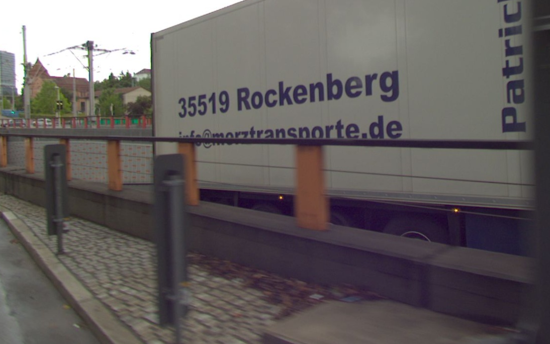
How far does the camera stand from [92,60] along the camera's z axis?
43.2 meters

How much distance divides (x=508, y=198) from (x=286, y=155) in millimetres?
2208

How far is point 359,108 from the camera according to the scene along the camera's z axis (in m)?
5.91

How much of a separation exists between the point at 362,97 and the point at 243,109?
2285 mm

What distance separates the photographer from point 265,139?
4.59m

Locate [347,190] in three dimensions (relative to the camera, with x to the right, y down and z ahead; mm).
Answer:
(903, 216, 6162)

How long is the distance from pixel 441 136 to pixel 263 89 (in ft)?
13.8

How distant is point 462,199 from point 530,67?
3.16 metres

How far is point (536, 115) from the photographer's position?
210 centimetres

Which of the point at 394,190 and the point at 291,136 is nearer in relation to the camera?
the point at 291,136

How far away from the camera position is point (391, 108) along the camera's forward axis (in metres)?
5.58

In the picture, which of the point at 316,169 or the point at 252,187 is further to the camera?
the point at 252,187

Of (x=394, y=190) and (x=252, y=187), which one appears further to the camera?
(x=252, y=187)

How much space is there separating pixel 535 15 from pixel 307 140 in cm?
239

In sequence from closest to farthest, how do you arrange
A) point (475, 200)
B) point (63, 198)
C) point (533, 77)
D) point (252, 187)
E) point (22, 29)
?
point (533, 77) → point (475, 200) → point (252, 187) → point (63, 198) → point (22, 29)

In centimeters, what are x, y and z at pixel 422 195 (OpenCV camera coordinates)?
(160, 24, 539)

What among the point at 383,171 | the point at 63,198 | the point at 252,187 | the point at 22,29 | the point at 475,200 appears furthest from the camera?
the point at 22,29

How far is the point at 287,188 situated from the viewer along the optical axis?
6.95 meters

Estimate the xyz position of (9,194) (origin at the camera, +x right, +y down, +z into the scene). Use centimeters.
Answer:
(-536, 41, 1054)

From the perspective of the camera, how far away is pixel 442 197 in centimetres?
522

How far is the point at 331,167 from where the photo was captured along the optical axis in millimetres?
4220

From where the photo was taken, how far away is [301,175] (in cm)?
432

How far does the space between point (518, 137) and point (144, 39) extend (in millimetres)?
8291
